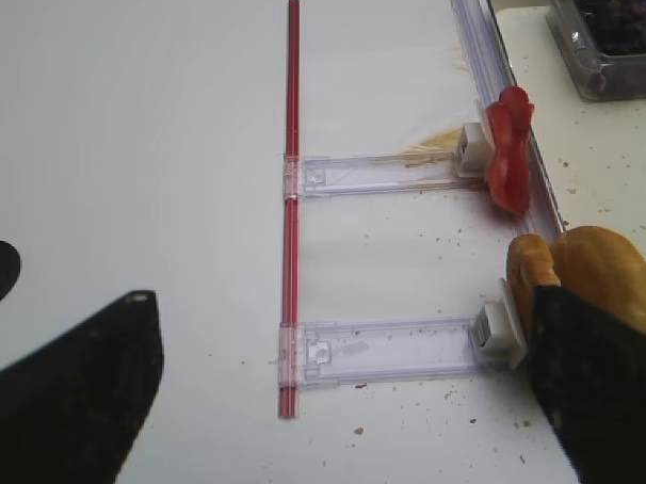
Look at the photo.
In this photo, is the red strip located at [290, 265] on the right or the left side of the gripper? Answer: Left.
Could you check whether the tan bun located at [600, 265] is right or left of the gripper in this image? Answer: Right.
